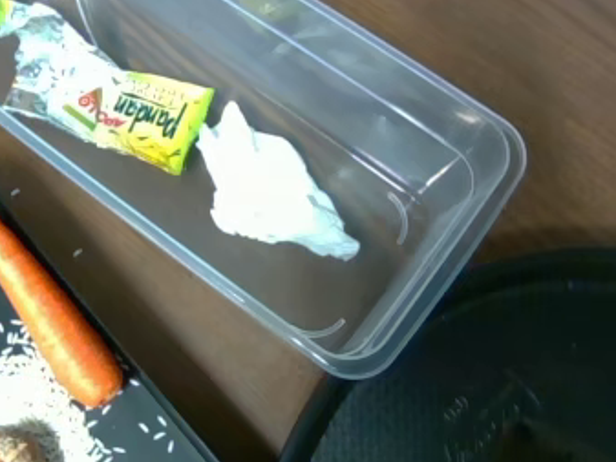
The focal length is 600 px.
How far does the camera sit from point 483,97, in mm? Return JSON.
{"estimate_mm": 382}
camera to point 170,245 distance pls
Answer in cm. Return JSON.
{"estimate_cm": 28.7}
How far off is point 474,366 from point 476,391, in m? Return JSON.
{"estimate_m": 0.013}
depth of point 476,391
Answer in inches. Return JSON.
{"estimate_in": 12.9}
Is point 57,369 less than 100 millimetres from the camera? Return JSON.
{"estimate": false}
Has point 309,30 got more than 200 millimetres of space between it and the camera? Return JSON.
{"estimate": true}
